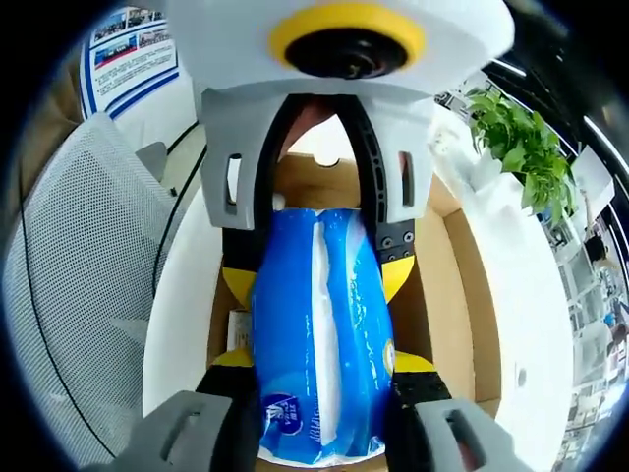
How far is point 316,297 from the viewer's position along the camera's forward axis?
8.0cm

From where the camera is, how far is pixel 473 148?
2.210 feet

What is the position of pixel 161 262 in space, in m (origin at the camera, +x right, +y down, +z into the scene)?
(-0.212, 0.011, 0.210)

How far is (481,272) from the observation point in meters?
0.225

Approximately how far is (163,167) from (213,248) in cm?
99.7

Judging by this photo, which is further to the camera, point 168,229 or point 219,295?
point 168,229

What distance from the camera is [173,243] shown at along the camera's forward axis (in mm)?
219

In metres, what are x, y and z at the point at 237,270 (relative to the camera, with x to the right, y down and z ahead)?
(-0.044, 0.009, 0.099)

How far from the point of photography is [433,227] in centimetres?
26.2

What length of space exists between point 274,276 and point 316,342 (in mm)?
33

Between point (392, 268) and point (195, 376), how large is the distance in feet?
0.688

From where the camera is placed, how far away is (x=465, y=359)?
188 millimetres

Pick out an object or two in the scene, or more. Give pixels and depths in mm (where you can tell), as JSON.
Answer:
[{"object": "green plant", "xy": [521, 137]}, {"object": "open shoe box", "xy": [463, 266], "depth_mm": 250}, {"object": "mesh chair", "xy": [88, 256]}]

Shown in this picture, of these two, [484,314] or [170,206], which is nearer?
[484,314]

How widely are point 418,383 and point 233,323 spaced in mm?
127

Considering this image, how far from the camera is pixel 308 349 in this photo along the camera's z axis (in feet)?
0.229

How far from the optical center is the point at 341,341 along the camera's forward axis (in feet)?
0.239

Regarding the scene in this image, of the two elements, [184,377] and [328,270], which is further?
[184,377]
